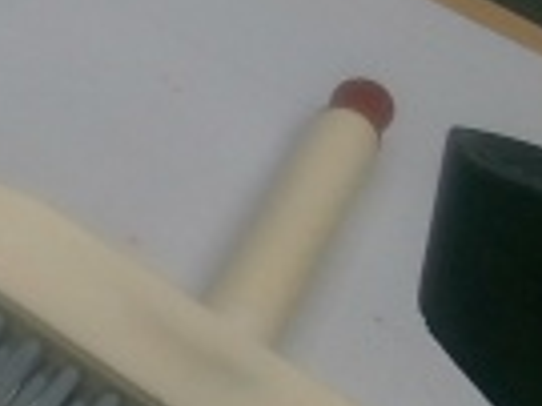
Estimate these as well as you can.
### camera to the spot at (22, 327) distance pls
About 19.4 centimeters from the camera.

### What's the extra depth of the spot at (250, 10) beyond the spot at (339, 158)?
Just about 7.0 centimeters.

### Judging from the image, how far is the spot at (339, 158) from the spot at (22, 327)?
13.8 centimeters or so.

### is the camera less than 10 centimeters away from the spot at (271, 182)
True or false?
False

